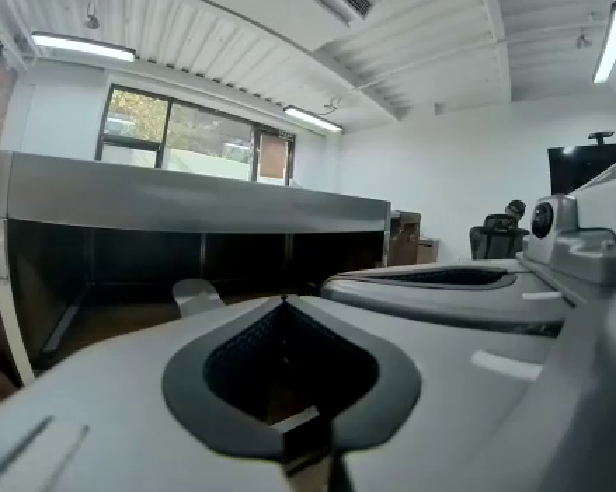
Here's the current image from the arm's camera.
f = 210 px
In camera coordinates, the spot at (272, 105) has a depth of 3.08 meters.
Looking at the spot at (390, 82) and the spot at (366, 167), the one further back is the spot at (366, 167).
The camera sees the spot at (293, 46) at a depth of 1.49 meters.
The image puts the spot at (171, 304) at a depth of 0.48 meters.
